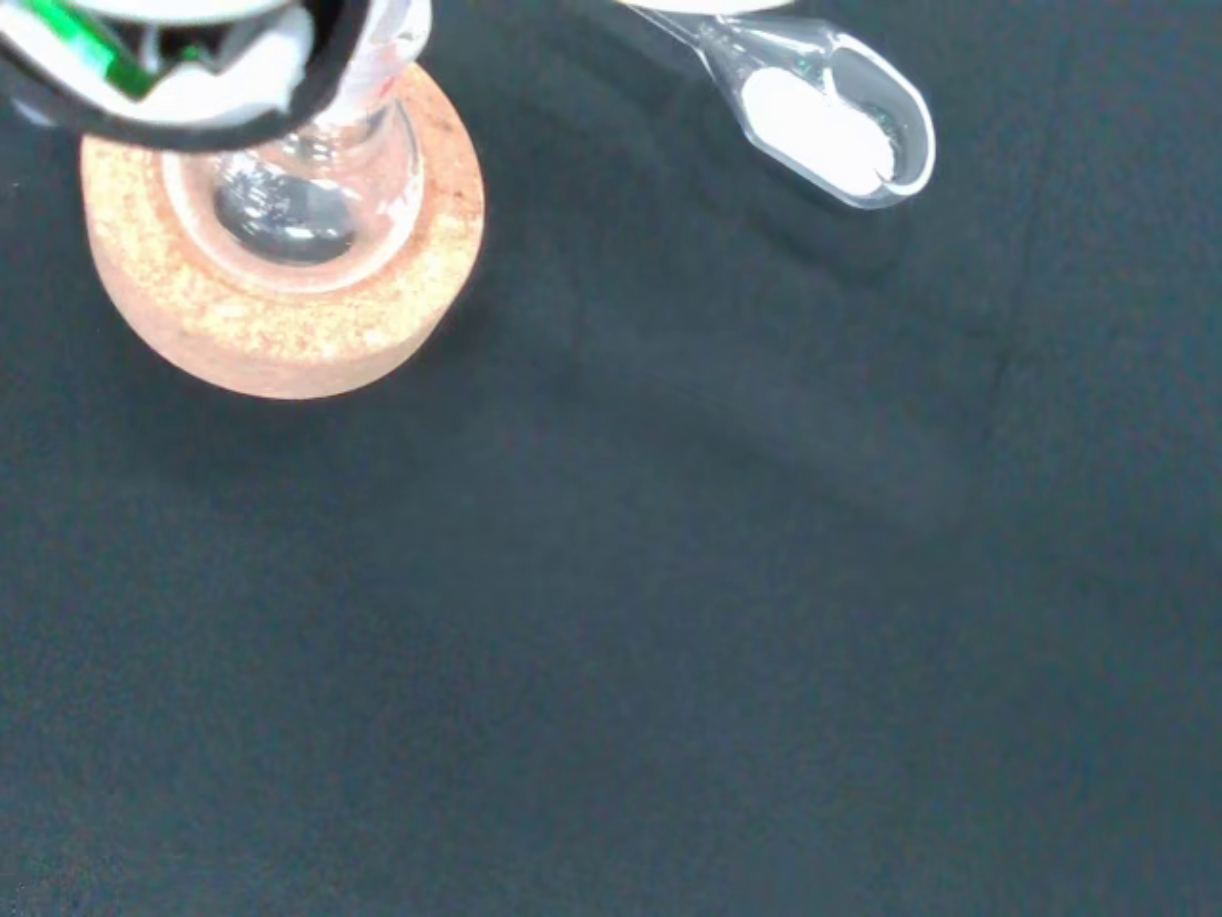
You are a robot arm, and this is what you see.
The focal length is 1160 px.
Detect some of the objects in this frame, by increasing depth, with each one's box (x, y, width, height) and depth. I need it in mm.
- round cork stand: [82, 67, 403, 332], 227 mm
- clear glass flask: [160, 0, 272, 294], 231 mm
- clear plastic spoon: [636, 8, 300, 200], 313 mm
- white powder: [741, 67, 154, 130], 318 mm

